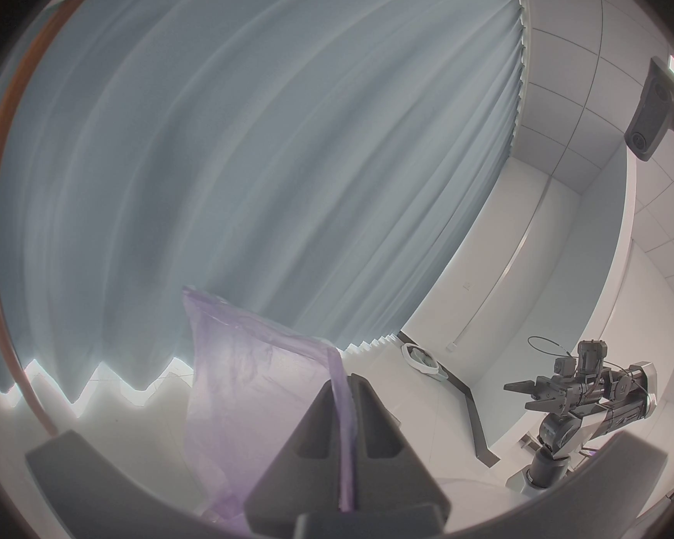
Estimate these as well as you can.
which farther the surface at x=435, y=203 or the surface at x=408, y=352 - the surface at x=408, y=352
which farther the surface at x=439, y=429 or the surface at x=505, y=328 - the surface at x=505, y=328
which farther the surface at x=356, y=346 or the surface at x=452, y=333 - the surface at x=452, y=333
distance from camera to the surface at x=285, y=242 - 0.41 m
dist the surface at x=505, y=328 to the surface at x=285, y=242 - 2.27 m
